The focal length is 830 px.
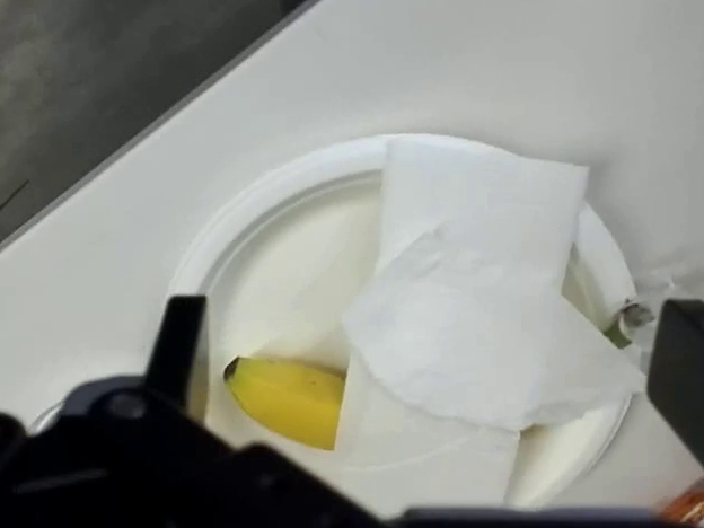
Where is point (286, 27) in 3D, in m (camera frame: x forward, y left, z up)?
(0.350, 0.028, 0.101)

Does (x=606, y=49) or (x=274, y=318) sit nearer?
(x=606, y=49)

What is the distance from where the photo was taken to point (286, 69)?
1.167 ft

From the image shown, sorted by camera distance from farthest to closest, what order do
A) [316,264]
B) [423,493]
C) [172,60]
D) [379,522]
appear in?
[172,60], [423,493], [316,264], [379,522]

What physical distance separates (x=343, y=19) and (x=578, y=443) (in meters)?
0.23

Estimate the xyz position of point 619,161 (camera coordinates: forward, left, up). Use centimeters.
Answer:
(37.9, -11.8, 4.5)

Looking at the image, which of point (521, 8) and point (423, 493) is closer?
point (521, 8)

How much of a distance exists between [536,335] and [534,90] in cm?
11.4

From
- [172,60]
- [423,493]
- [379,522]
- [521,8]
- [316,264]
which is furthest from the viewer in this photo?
[172,60]

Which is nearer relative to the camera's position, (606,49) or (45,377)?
(606,49)

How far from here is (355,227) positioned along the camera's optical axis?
1.262ft

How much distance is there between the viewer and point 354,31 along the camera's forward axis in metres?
0.35

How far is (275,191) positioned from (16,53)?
1117 mm

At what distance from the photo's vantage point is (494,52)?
0.36m

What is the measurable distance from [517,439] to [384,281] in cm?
11.2

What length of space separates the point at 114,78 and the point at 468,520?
133.9 centimetres

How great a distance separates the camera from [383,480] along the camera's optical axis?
44.2cm

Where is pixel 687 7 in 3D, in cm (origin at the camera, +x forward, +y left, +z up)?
(35.5, -13.7, 10.6)

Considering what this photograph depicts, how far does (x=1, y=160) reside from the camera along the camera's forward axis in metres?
1.37

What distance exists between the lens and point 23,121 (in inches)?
52.97

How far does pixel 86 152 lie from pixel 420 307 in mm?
1104

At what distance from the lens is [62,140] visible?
4.469ft

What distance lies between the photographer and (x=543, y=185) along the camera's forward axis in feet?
1.18
